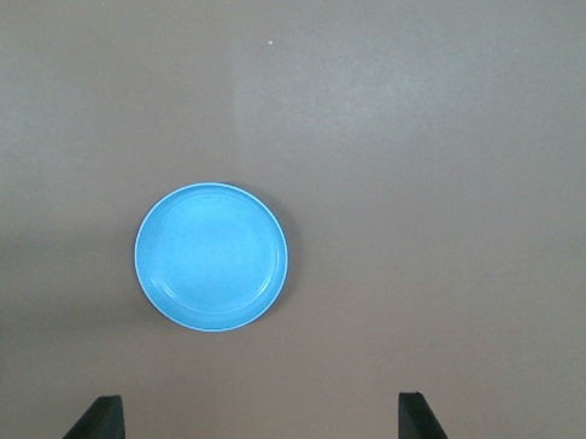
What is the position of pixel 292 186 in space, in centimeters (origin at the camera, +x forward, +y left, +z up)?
(61.4, 0.1, 4.3)

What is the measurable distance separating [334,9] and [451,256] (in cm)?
35.5

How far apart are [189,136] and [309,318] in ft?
0.95

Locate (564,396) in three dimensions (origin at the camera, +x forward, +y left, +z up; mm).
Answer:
(669, -397, -258)

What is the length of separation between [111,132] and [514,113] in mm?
519

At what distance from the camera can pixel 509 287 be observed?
64.1cm

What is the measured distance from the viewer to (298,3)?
22.79 inches

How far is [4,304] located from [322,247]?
0.44m

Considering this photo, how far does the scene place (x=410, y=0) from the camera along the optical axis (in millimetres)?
581

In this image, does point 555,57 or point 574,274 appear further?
point 574,274

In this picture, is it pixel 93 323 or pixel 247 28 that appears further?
pixel 93 323

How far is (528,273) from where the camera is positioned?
0.64 meters

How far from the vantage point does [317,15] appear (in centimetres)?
58.2

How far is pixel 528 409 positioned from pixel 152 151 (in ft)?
2.11

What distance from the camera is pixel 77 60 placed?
584 mm

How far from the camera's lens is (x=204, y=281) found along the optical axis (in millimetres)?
623

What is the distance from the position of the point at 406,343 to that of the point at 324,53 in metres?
0.41

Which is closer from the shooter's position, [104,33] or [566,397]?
[104,33]

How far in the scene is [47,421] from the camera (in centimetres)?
65.9

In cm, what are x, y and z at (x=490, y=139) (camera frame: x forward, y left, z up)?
(61.0, -25.7, 10.4)

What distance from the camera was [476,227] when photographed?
24.70 inches
